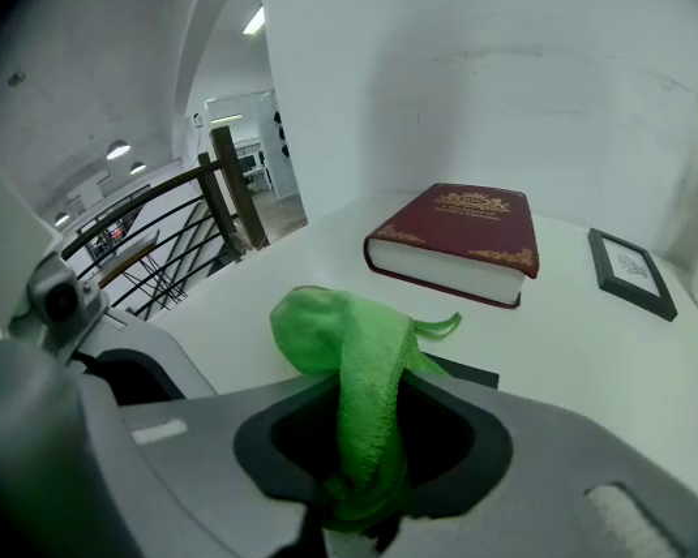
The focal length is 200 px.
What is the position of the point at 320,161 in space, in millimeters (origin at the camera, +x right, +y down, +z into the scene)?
(-101, -381, 583)

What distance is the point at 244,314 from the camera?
0.210m

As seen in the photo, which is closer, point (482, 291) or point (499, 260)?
point (499, 260)

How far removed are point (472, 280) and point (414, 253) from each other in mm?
58

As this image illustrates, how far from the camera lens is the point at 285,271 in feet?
0.866

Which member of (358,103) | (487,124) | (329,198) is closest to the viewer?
(487,124)

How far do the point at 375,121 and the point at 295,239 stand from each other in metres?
0.336

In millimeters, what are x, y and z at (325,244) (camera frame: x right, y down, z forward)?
(-37, -53, 301)

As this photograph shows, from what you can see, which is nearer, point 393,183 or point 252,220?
point 393,183

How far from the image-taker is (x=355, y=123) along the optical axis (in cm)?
42.0

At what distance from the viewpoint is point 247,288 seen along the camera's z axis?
0.250 metres

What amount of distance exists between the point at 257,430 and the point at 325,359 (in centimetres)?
7.2

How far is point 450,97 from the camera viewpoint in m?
0.249

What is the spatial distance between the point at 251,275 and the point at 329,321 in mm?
201

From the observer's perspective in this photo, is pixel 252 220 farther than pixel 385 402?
Yes

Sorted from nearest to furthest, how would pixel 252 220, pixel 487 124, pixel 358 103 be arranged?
pixel 487 124 → pixel 358 103 → pixel 252 220

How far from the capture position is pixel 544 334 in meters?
0.110

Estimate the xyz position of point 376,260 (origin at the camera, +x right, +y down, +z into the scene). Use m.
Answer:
(0.030, -0.021, 0.211)

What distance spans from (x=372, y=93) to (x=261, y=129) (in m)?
4.979

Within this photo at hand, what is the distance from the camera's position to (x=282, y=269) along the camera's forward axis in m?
0.270

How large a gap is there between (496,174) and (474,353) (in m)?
0.341

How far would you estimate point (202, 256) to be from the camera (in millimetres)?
2360

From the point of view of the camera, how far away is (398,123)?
34.9 centimetres
